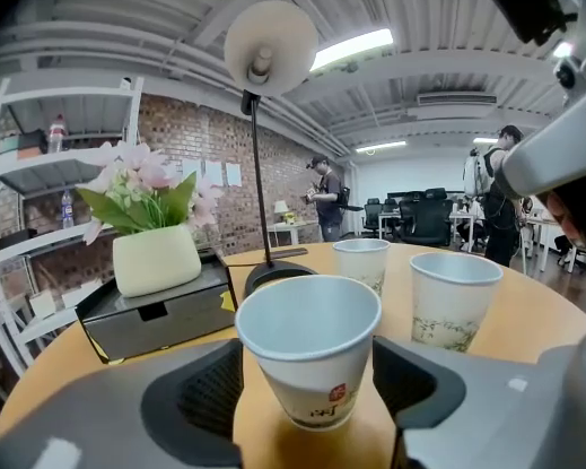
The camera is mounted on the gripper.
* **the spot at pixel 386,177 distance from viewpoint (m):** 4.22
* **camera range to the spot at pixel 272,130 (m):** 2.64
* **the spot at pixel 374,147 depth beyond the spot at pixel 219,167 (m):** 1.58
